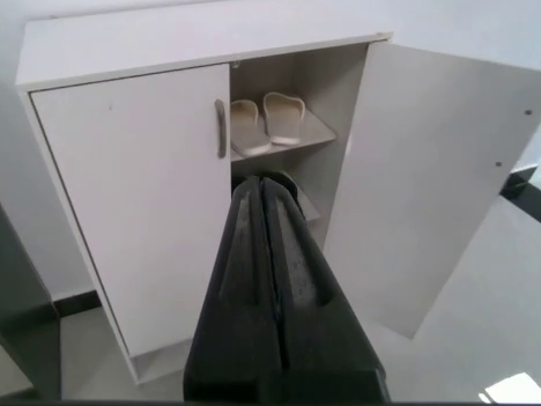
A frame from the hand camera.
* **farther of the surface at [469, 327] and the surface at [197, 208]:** the surface at [469, 327]
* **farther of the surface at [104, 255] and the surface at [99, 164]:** the surface at [104, 255]
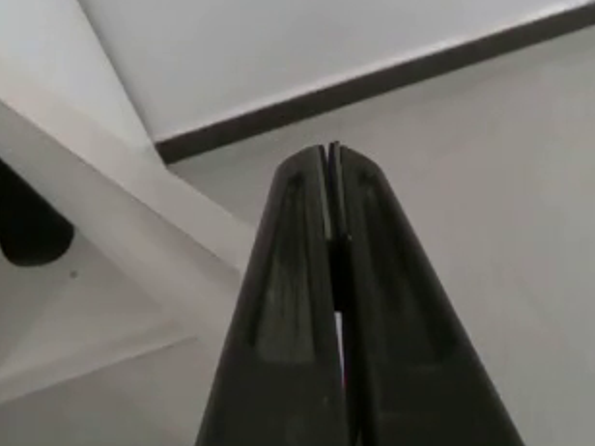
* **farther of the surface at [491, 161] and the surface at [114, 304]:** the surface at [491, 161]
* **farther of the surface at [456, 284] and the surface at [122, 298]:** the surface at [456, 284]
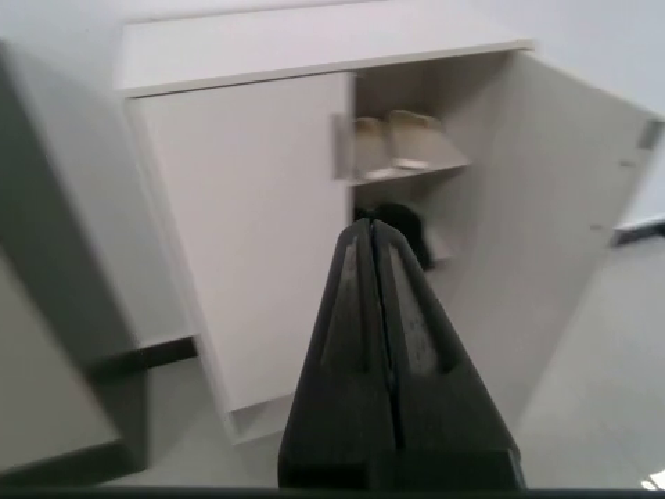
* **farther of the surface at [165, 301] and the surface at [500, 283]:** the surface at [165, 301]
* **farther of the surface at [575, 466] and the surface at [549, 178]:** the surface at [575, 466]
